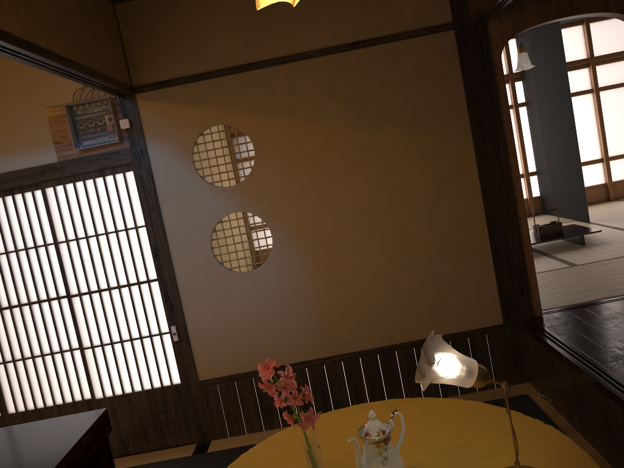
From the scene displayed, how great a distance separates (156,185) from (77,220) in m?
2.34

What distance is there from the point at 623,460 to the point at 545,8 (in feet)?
8.82

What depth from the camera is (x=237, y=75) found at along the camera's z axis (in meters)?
3.57

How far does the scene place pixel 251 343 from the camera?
3.73 metres

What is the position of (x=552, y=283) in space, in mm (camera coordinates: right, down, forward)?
(1966, 529, 4417)

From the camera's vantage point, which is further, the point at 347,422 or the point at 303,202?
the point at 303,202

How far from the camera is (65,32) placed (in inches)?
106

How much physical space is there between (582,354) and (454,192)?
1251mm

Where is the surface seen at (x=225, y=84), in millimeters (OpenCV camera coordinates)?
(-570, -886, 3571)

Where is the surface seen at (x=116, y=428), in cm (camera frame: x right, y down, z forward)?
(-138, 149, 381)

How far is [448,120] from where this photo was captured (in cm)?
358

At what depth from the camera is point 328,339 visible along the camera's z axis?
373 cm

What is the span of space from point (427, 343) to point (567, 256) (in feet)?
5.51

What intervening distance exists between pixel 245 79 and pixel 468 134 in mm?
1518

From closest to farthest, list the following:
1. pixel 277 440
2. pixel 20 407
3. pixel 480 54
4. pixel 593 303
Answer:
pixel 277 440 → pixel 480 54 → pixel 593 303 → pixel 20 407

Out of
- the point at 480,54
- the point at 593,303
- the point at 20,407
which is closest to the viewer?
the point at 480,54

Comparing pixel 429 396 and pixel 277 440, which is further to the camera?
pixel 429 396

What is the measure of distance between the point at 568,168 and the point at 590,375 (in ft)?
15.3

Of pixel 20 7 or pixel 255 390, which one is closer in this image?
pixel 20 7

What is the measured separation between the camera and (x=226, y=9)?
3526 millimetres

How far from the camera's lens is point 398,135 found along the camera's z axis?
359 centimetres

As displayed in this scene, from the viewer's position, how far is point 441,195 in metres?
3.63

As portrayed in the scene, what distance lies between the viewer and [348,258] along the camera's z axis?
367 cm
